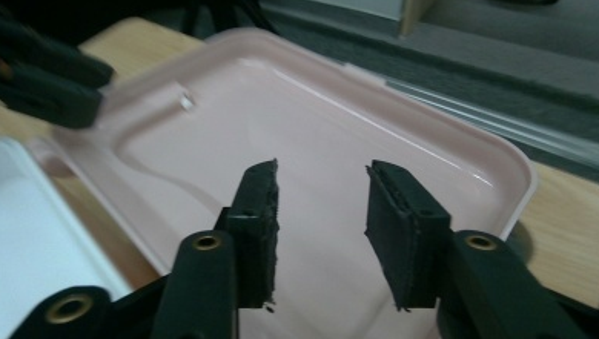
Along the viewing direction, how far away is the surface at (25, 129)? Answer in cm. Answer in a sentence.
The depth at the surface at (25, 129) is 36.8 centimeters.
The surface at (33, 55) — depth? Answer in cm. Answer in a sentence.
Along the camera's viewing axis, the surface at (33, 55) is 18.7 centimeters out.
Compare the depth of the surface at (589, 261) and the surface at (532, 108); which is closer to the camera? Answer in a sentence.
Checking the surface at (589, 261) against the surface at (532, 108), the one with less depth is the surface at (589, 261).
